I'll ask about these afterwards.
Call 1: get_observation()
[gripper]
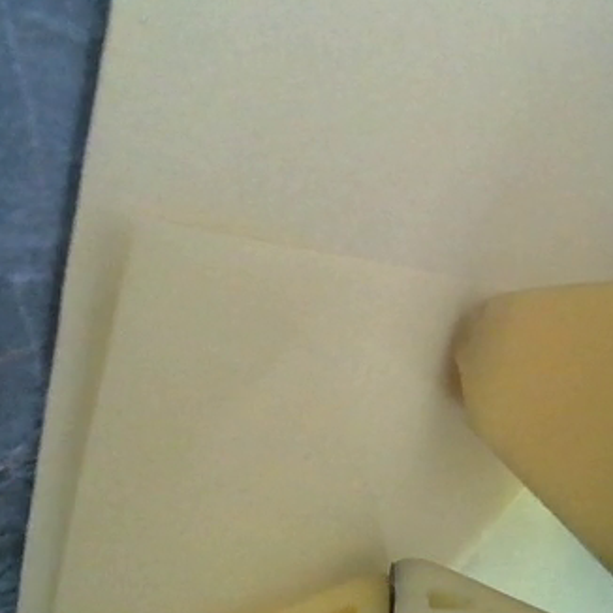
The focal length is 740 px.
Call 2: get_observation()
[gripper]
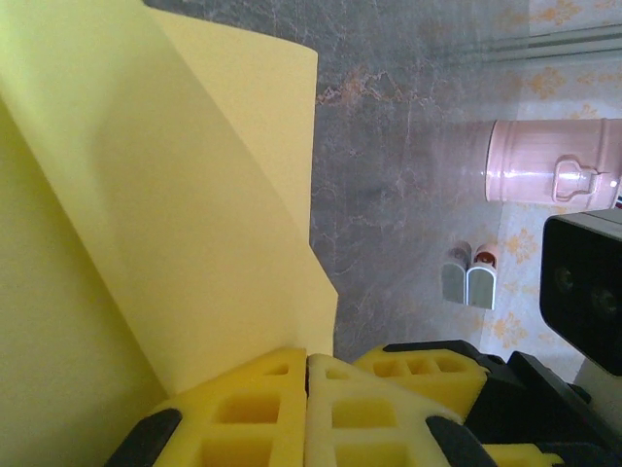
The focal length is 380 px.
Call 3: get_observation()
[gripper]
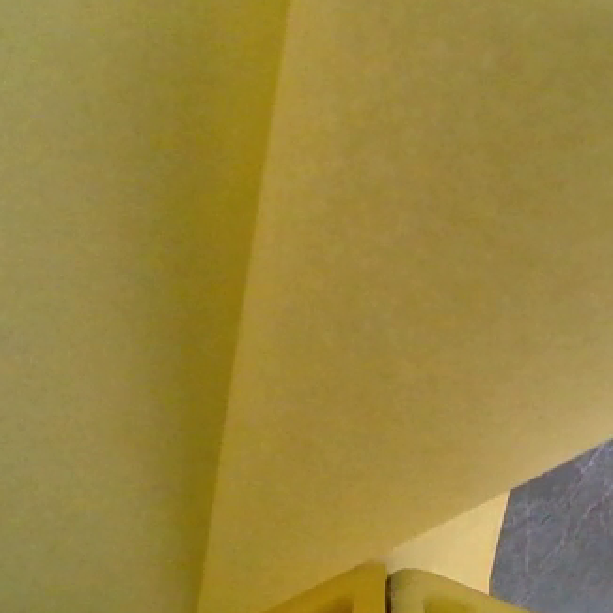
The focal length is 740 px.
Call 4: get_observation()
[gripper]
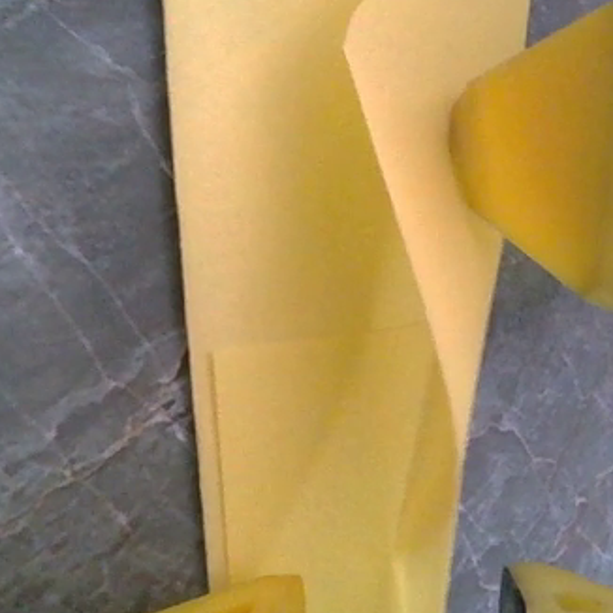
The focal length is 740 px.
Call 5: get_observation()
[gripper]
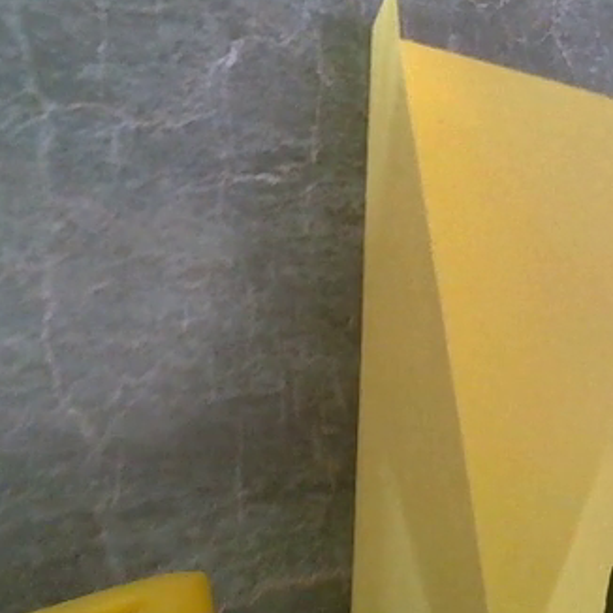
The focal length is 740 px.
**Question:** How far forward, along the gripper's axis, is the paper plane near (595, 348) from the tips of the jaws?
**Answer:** 77 mm.

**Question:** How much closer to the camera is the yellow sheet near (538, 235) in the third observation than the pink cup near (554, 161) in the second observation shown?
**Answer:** 265 mm.

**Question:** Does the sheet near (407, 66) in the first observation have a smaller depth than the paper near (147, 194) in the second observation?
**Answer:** No.

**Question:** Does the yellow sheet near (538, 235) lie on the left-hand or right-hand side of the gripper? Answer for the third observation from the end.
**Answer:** Right.

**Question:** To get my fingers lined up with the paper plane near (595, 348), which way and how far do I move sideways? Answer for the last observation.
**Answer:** Right: 41 mm.

